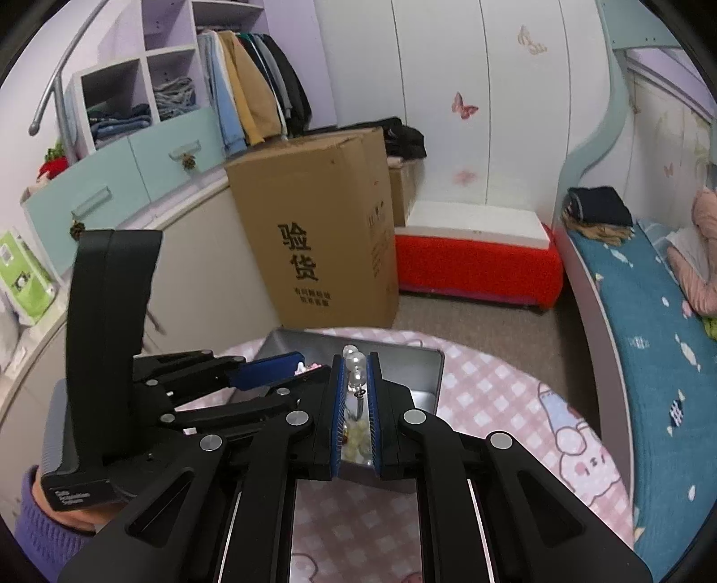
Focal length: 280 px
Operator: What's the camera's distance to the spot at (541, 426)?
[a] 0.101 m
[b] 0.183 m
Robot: [b]
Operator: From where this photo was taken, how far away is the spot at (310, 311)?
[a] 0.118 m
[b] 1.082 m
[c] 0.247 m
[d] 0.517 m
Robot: [b]
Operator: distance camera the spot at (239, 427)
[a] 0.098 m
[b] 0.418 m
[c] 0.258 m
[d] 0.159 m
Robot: [a]
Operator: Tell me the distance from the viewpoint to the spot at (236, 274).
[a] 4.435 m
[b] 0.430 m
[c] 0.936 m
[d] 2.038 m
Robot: [c]
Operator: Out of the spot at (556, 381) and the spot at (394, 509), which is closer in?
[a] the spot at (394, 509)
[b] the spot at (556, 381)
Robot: [a]
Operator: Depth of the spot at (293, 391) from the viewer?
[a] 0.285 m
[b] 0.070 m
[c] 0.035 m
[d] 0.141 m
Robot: [d]
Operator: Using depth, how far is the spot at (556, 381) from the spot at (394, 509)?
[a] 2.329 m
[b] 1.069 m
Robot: [b]
